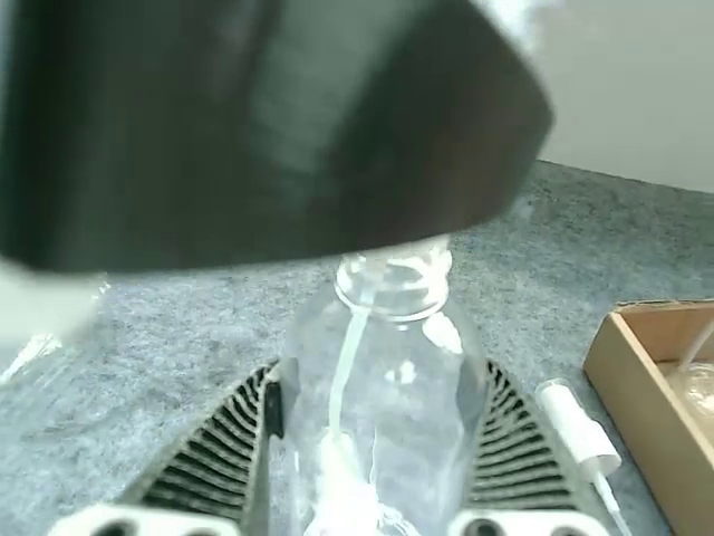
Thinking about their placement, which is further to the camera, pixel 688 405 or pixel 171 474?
pixel 688 405

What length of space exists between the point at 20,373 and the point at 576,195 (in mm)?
366

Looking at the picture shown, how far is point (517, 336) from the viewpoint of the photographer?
0.273 meters

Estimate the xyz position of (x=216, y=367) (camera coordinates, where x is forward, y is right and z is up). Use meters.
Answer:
(0.243, -0.074, -0.048)

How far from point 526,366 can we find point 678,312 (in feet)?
0.249

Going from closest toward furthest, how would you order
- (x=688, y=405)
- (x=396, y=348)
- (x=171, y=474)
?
(x=171, y=474) → (x=396, y=348) → (x=688, y=405)

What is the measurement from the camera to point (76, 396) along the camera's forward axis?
0.741 ft

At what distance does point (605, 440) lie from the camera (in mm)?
205

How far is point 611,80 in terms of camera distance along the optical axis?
1.231 feet

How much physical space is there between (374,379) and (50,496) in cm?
16.6

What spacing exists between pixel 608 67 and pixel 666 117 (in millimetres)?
59

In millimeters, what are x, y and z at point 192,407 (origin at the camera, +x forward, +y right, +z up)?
(227, -80, -62)

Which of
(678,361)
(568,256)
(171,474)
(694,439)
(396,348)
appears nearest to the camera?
(171,474)

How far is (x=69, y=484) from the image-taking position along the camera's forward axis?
0.648 feet

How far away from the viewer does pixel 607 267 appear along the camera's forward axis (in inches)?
12.70

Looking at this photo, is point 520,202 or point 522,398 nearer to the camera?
point 522,398

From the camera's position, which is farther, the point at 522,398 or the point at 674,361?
the point at 674,361

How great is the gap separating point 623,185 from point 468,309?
204 millimetres

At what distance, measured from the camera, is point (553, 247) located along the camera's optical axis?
13.19 inches

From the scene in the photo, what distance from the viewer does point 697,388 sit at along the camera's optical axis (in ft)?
0.826

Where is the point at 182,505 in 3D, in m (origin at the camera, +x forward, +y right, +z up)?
(0.076, -0.028, -0.035)

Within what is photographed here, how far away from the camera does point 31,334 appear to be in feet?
0.821

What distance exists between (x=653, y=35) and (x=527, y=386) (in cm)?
27.0
